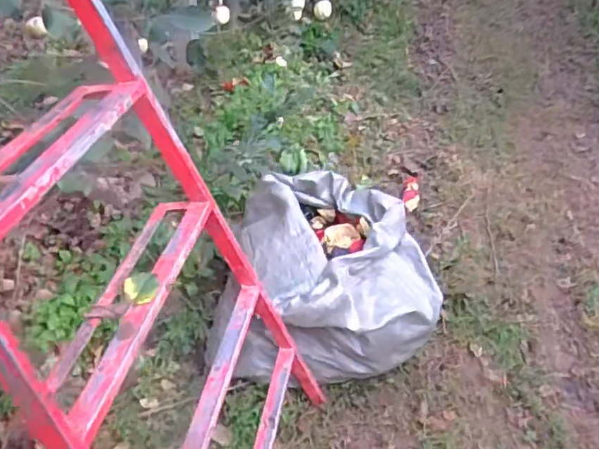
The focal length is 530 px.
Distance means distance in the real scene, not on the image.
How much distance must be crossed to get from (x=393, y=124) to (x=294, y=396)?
1729 mm

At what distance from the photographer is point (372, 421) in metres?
1.542

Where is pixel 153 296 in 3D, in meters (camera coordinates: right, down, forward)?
(-0.239, 0.118, 0.878)

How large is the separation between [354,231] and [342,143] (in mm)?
1056

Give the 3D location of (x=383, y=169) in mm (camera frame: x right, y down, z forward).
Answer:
(404, -264, 2571)

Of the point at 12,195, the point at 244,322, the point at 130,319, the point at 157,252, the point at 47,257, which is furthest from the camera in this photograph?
the point at 47,257

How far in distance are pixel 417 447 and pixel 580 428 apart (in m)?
0.484

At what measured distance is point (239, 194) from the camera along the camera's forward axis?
2.206m

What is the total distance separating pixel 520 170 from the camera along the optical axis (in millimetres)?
2507

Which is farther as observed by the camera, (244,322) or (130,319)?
(244,322)

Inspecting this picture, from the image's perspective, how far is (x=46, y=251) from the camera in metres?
1.922

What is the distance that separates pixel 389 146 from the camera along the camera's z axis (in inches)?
106.73

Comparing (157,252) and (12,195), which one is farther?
(157,252)

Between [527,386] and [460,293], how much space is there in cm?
39.3

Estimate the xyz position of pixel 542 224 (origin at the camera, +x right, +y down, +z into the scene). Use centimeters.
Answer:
(102.9, 0.1, 225.7)

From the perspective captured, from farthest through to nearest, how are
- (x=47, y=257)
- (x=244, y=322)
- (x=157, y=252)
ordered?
(x=47, y=257)
(x=244, y=322)
(x=157, y=252)

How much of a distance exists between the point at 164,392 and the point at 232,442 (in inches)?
9.28

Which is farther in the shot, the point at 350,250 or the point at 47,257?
the point at 47,257

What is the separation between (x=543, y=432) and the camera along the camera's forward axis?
4.969 ft

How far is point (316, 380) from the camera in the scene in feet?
5.115

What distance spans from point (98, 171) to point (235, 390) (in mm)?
1165

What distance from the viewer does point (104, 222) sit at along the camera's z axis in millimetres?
2004

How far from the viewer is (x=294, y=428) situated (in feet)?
4.979
